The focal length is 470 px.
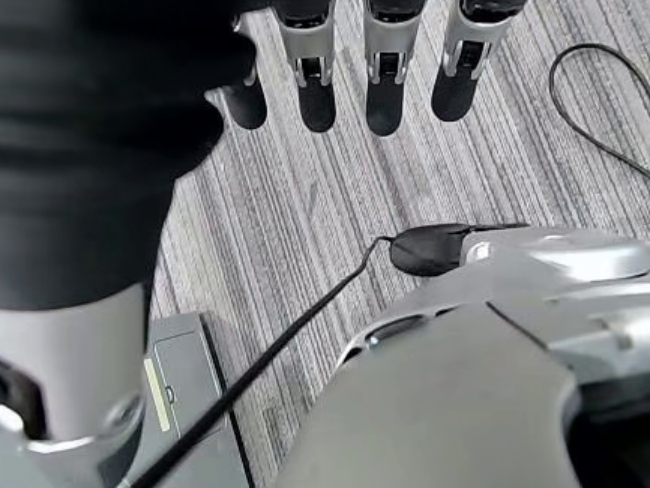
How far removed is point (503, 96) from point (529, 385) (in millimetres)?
543

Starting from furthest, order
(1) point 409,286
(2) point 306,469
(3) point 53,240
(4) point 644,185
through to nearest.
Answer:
(1) point 409,286 > (4) point 644,185 > (2) point 306,469 > (3) point 53,240

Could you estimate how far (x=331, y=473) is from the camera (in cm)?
8.6

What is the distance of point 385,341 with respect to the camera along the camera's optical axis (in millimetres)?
119

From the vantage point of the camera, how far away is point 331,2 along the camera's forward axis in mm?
135

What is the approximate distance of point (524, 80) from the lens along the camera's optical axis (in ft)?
1.802

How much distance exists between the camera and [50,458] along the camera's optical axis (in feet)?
0.280

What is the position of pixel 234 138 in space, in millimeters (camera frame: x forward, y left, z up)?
(710, 133, 156)

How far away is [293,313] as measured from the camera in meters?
0.673

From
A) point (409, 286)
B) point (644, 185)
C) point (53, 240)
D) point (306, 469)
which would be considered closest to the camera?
point (53, 240)

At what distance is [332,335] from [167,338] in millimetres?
219

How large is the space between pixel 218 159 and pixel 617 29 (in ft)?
1.752

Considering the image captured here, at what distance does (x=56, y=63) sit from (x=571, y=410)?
8.9cm

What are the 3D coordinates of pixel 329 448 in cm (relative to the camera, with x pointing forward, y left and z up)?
(9.2, -0.1, -3.9)

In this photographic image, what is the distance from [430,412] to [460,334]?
0.030 meters

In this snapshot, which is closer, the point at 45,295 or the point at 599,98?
the point at 45,295

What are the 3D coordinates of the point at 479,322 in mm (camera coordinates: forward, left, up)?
(118, -39, -20)

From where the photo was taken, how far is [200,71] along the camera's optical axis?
0.202ft

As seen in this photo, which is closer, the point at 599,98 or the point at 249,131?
the point at 599,98

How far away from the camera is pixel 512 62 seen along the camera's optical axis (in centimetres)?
55.5

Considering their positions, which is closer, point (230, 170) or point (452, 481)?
point (452, 481)

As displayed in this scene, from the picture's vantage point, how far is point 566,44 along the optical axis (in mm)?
530

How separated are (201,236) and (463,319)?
652mm
